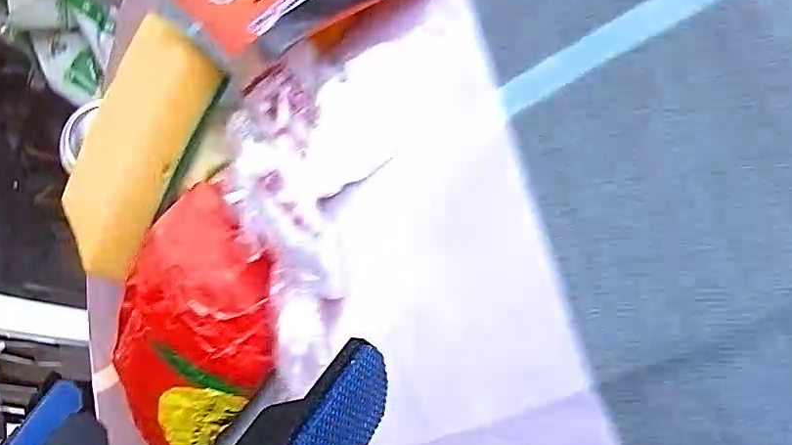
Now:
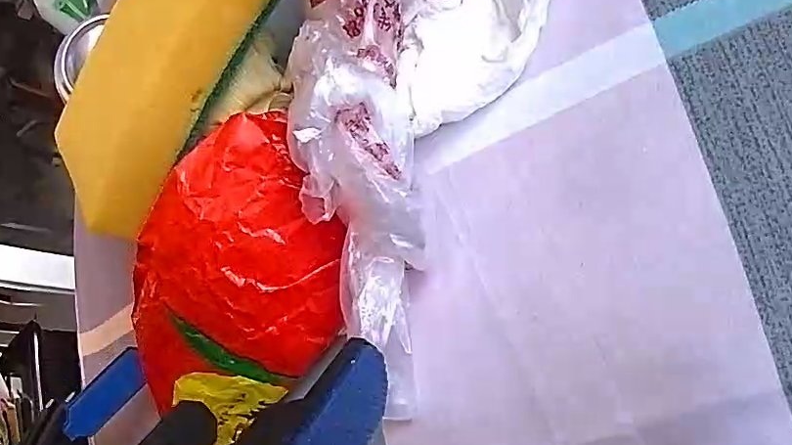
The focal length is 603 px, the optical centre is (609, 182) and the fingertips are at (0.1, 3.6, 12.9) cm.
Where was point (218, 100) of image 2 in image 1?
[185, 170]
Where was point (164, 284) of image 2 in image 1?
[147, 317]
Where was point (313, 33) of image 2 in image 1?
[237, 121]
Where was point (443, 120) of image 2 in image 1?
[344, 182]
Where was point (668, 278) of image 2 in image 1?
[508, 298]
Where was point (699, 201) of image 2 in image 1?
[528, 235]
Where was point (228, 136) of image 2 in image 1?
[191, 199]
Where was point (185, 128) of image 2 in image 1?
[158, 194]
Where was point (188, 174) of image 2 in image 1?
[162, 230]
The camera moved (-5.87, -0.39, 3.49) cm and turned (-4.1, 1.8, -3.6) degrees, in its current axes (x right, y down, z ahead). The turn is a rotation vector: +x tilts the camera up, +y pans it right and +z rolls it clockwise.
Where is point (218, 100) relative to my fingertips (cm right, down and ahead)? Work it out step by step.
In image 1: (185, 170)
Lens distortion: too large to triangulate
Estimated depth ≈ 18.2 cm
Right of the camera ≈ -14.0 cm
Down from the camera ≈ -2.9 cm
From the fingertips = (right, down, depth) − fingertips = (-14.0, -2.9, 18.2) − (0.1, 3.6, 12.9) = (-14.1, -6.5, 5.3) cm
Between the fingers? no
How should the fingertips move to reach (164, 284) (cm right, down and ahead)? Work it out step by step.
In image 1: (147, 317)
Lens distortion: too large to triangulate
Estimated depth ≈ 16.7 cm
Right of the camera ≈ -15.6 cm
Down from the camera ≈ 3.6 cm
From the fingertips = (right, down, depth) − fingertips = (-15.6, 3.6, 16.7) − (0.1, 3.6, 12.9) = (-15.7, 0.0, 3.8) cm
Between the fingers? no
